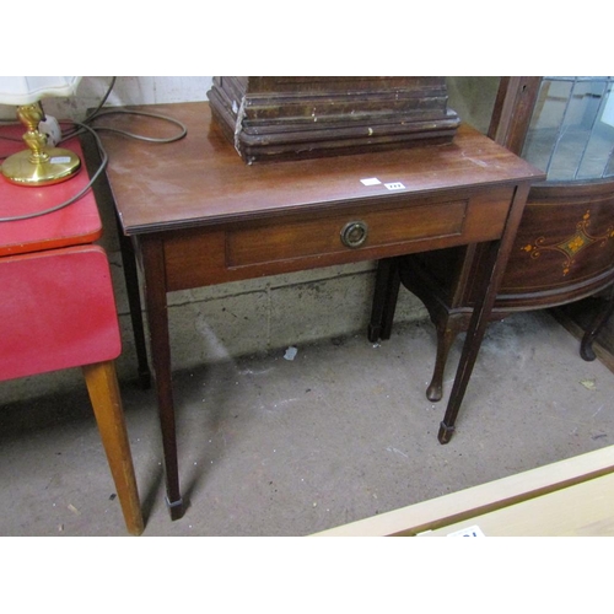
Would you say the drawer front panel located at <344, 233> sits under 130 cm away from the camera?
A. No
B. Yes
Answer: A. No
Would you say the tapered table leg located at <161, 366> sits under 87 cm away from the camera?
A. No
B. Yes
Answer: A. No
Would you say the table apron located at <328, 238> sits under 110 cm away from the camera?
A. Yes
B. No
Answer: B. No
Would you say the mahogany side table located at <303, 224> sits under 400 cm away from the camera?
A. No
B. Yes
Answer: B. Yes
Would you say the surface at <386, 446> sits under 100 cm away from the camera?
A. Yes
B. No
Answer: B. No
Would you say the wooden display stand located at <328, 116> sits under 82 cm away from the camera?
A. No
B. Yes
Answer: A. No
